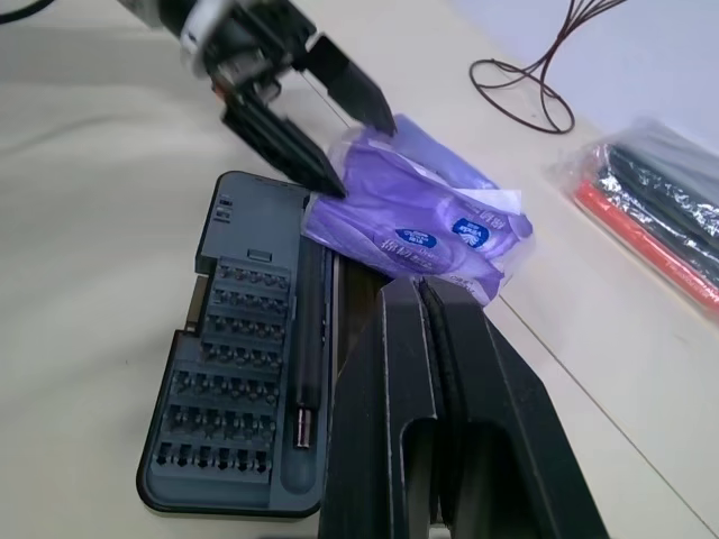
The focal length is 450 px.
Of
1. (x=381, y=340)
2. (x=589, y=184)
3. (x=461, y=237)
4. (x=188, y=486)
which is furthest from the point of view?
(x=589, y=184)

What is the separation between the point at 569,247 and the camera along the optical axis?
42.8 cm

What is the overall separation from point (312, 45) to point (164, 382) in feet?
0.716

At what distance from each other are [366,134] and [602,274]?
0.277 m

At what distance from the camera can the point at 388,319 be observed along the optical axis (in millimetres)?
73

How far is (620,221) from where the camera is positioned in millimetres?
432

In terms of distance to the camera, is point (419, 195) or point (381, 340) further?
point (419, 195)

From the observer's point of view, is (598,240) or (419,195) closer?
(419,195)

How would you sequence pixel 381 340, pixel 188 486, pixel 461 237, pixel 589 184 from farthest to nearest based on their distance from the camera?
pixel 589 184 → pixel 461 237 → pixel 188 486 → pixel 381 340

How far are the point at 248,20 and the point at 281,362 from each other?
179mm

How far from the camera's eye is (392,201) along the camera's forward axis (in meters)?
0.263

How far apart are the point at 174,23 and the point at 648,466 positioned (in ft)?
1.306

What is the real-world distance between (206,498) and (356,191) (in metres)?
0.175

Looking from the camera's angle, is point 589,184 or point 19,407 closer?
point 19,407

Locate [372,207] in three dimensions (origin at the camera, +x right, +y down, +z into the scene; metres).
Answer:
(0.010, -0.037, 0.260)

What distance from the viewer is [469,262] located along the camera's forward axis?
0.260 m

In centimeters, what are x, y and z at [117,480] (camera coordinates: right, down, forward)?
(-10.0, 8.9, 18.5)

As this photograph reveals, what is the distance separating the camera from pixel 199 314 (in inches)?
9.11

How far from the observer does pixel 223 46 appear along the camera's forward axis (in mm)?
231

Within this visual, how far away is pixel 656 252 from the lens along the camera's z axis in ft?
1.383

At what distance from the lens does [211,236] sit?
257mm

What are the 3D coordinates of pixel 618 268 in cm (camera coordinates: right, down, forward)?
(25.8, -0.1, 43.1)

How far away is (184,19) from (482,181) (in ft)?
0.644
